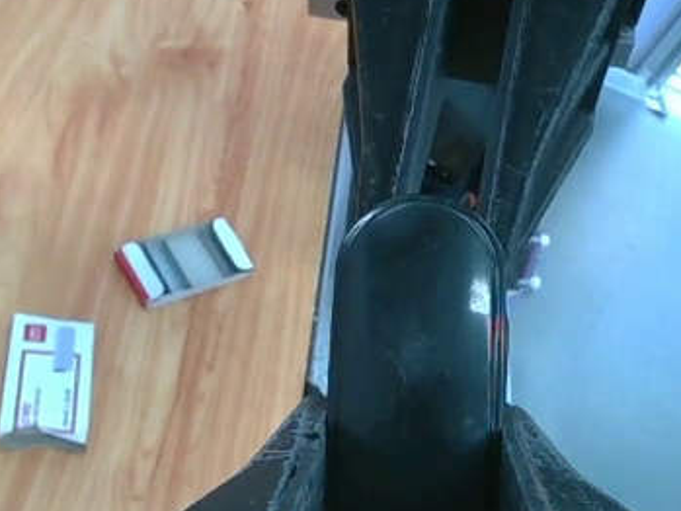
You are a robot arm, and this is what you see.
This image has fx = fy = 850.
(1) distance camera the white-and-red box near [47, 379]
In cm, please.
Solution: 41.5 centimeters
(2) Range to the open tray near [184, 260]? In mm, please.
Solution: 496 millimeters
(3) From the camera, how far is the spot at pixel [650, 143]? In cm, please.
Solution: 76.2 centimeters
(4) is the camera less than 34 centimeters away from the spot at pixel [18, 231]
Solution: no
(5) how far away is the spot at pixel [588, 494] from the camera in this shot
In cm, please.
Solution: 9.8 centimeters
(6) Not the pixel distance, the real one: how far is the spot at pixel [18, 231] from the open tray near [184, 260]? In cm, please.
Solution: 8.8 centimeters
